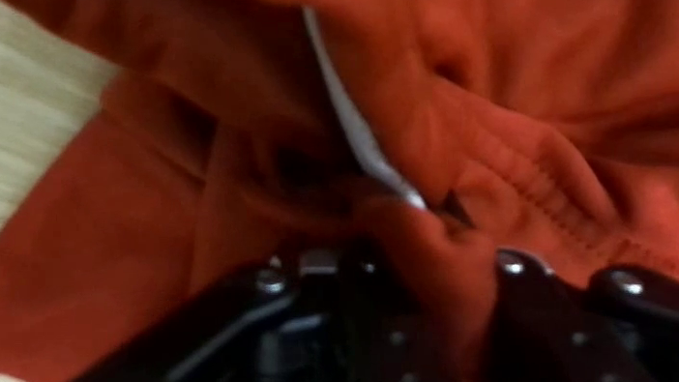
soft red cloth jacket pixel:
[544, 0]
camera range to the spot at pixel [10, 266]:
147 mm
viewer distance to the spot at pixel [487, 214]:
170 mm
